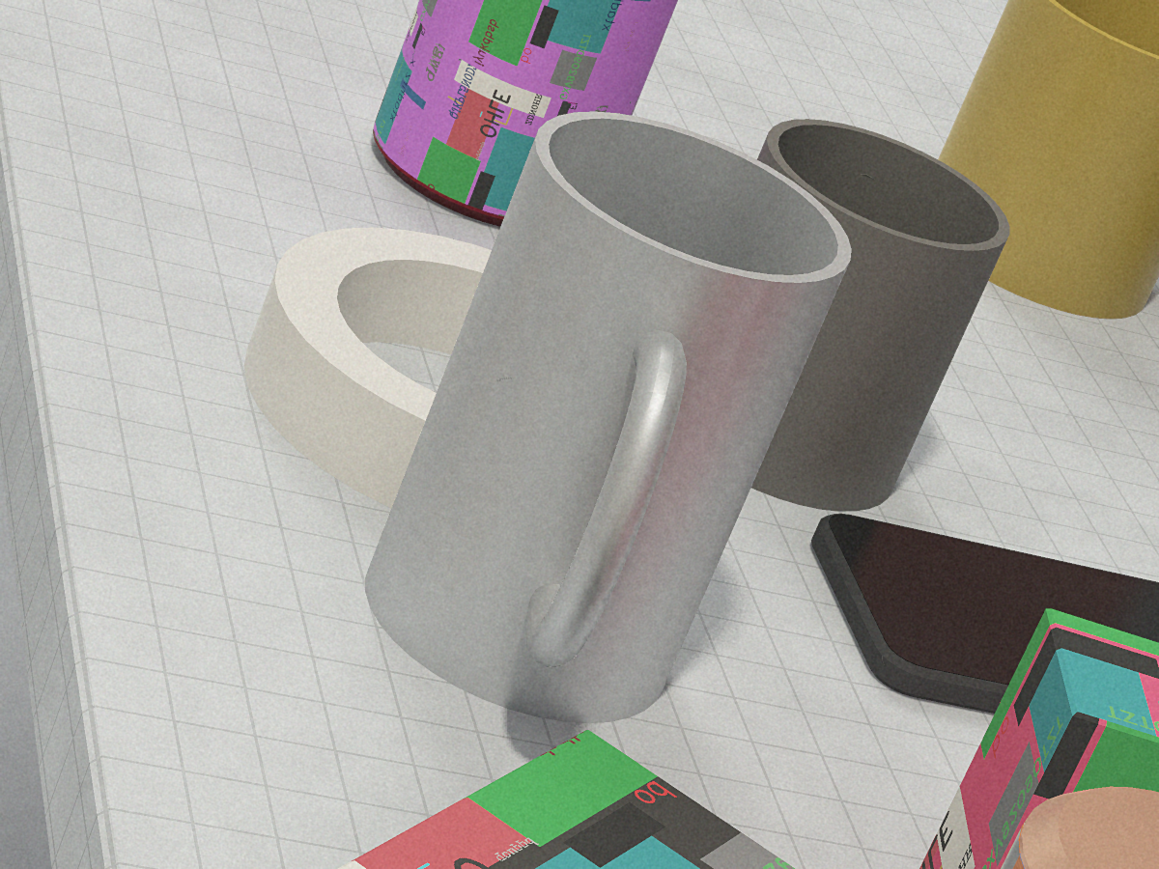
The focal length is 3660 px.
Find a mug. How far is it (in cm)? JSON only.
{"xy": [599, 413], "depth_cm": 74.9}
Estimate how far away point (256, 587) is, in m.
0.79
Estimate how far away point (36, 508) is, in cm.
80.5
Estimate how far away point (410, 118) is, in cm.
99.5
